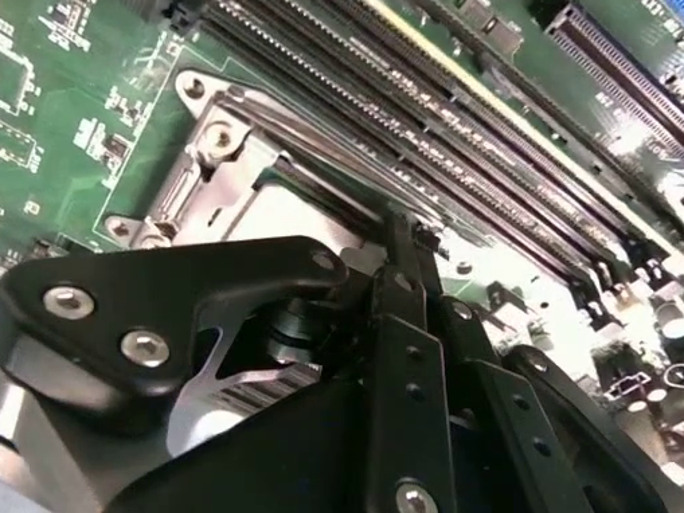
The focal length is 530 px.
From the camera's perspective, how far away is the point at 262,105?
140mm

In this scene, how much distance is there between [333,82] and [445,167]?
0.038 metres

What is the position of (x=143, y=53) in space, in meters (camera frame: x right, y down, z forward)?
(-0.050, -0.051, 0.137)

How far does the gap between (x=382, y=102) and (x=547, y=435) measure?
88 millimetres

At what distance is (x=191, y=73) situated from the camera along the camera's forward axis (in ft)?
0.450

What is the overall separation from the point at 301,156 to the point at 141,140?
0.150 ft

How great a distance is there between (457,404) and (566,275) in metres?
0.080

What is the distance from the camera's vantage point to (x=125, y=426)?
70 millimetres

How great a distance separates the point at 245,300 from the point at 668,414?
0.171 meters

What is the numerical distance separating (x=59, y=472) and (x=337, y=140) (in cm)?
10.2

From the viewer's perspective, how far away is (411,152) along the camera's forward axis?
0.464 feet

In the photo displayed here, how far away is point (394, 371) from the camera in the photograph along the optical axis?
0.086 meters

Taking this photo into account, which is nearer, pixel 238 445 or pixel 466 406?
pixel 238 445

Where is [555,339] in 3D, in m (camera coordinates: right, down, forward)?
(0.074, 0.029, 0.181)

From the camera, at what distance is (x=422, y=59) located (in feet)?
0.419

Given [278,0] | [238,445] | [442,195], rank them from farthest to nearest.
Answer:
[442,195] > [278,0] > [238,445]

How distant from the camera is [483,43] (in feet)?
0.419

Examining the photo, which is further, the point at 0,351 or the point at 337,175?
the point at 337,175

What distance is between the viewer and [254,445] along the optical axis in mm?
70

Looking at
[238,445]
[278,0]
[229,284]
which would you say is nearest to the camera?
[238,445]

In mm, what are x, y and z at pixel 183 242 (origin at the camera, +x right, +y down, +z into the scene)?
(-48, -4, 164)

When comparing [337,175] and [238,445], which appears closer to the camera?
[238,445]

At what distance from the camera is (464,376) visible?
0.328 feet
